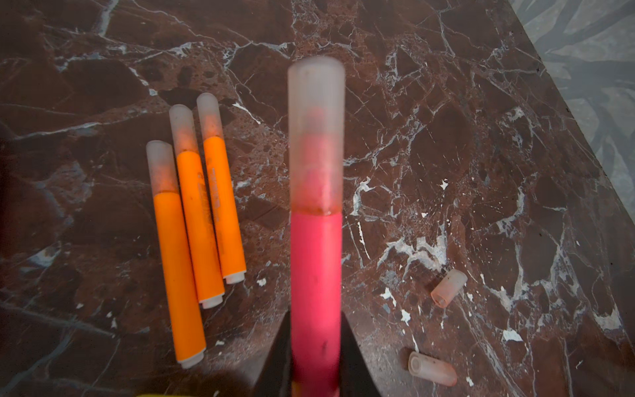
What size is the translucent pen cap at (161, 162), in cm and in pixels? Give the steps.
Real span: about 3.4 cm
Opposite edges: (158, 140), (165, 191)
Span in the image = sqrt((165 - 158)^2 + (191 - 140)^2) = 51 px
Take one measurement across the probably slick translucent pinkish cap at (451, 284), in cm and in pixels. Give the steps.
Real span: about 3.9 cm
Opposite edges: (435, 303), (462, 272)
Span in the image = sqrt((462 - 435)^2 + (303 - 272)^2) = 41 px
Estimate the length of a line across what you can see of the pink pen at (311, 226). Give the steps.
Real span: about 1.4 cm
Opposite edges: (290, 226), (341, 226)
Span in the image = 341 - 290 = 51 px
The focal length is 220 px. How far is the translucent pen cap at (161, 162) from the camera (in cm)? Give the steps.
Distance = focal length * real span / span in the image = 220 * 3.4 / 51 = 14.7 cm
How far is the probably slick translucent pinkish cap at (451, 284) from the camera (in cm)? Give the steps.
Distance = focal length * real span / span in the image = 220 * 3.9 / 41 = 20.9 cm
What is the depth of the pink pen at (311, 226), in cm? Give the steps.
Distance = focal length * real span / span in the image = 220 * 1.4 / 51 = 6.0 cm
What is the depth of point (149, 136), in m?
0.162
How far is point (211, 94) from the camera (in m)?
0.173
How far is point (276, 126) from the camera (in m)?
0.200
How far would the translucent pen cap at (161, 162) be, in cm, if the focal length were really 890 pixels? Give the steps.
Distance = focal length * real span / span in the image = 890 * 3.4 / 51 = 59.3 cm
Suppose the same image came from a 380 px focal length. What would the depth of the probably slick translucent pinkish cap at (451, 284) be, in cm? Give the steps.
Distance = focal length * real span / span in the image = 380 * 3.9 / 41 = 36.1 cm
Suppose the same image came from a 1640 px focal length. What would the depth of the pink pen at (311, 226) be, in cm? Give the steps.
Distance = focal length * real span / span in the image = 1640 * 1.4 / 51 = 45.0 cm
